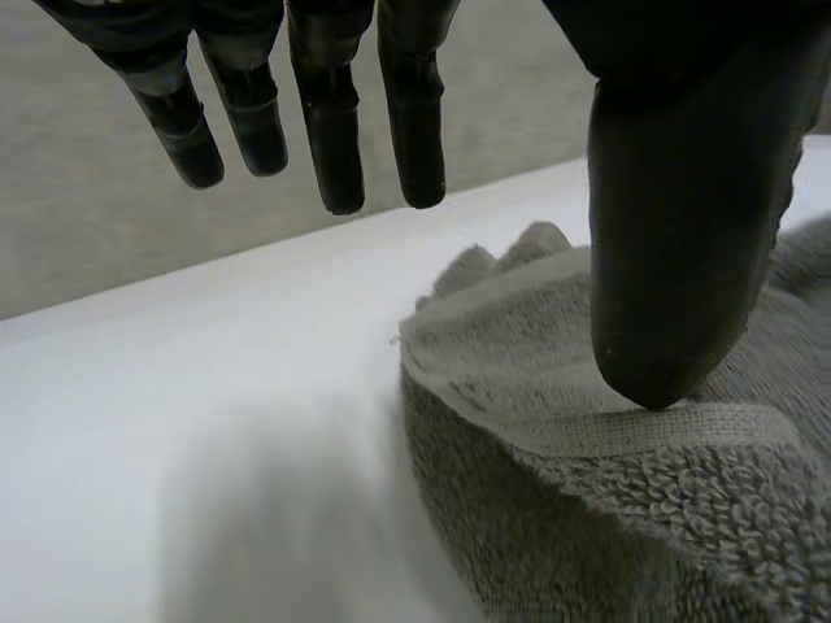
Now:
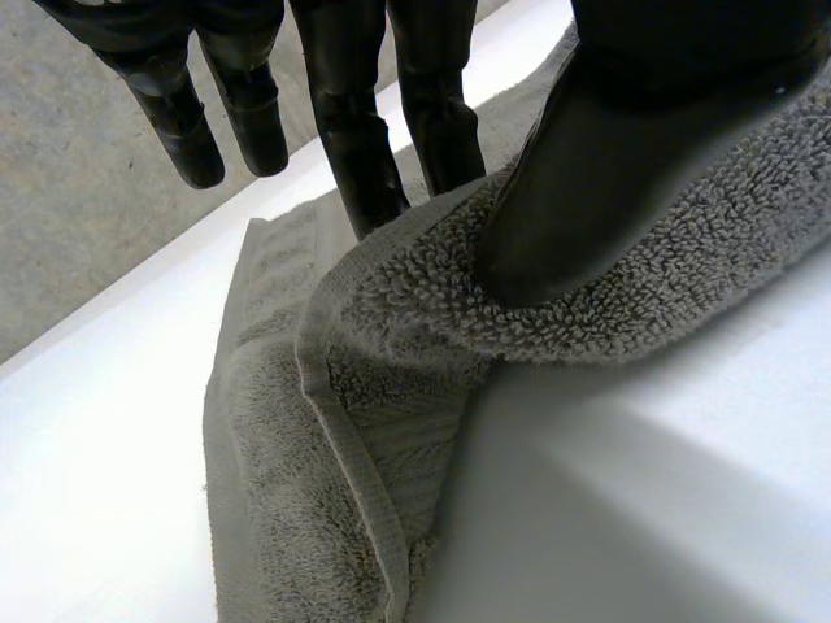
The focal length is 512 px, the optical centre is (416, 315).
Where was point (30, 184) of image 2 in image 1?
[87, 174]
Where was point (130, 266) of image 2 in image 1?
[145, 276]
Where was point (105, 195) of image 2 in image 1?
[151, 205]
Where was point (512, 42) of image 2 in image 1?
[567, 202]
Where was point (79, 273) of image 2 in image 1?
[95, 266]
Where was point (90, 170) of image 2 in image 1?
[147, 179]
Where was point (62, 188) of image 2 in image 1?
[115, 187]
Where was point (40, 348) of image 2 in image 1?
[27, 327]
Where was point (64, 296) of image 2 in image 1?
[71, 283]
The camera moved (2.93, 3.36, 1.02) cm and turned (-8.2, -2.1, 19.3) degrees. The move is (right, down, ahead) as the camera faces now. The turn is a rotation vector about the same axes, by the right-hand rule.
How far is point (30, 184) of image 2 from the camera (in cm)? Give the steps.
Match in image 1: (87, 174)
Lens distortion: small
With the camera's turn undone = (87, 174) rotated by (8.2, 2.1, -19.3) degrees = (62, 215)
Disparity in x = 62 − 30 = 32 px
Pixels from centre = 62 − 416 = -354 px
Depth = (focal length × move right − pixels from centre × move ahead) ÷ disparity = (512 × 2.93 − (-354) × 1.02) ÷ 32 = (1500.16 − (-361.08)) ÷ 32 = 1861.24 ÷ 32 = 58.2 cm
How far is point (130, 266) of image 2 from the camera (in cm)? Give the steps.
Match in image 1: (145, 276)
Lens distortion: small
With the camera's turn undone = (145, 276) rotated by (8.2, 2.1, -19.3) degrees = (156, 293)
Disparity in y = 293 − 266 = 27 px
Pixels from centre = 293 − 315 = -22 px
Depth = (focal length × move down − pixels from centre × move ahead) ÷ disparity = (512 × 3.36 − (-22) × 1.02) ÷ 27 = (1720.32 − (-22.44)) ÷ 27 = 1742.76 ÷ 27 = 64.5 cm
